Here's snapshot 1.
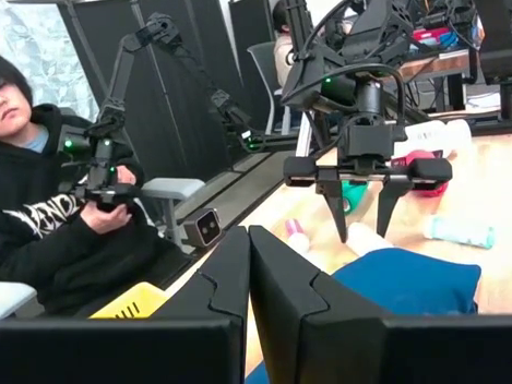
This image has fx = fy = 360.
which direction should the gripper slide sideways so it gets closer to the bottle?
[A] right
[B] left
A

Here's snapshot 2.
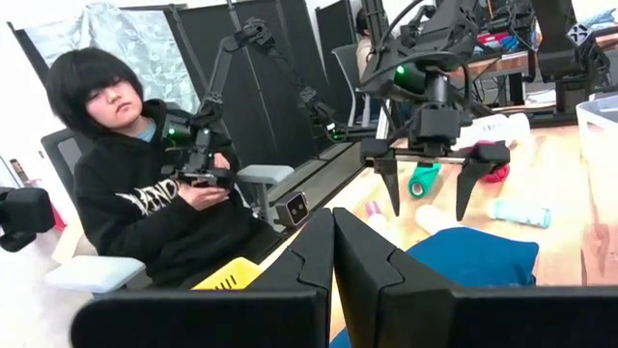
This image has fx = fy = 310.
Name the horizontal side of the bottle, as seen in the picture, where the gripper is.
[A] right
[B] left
B

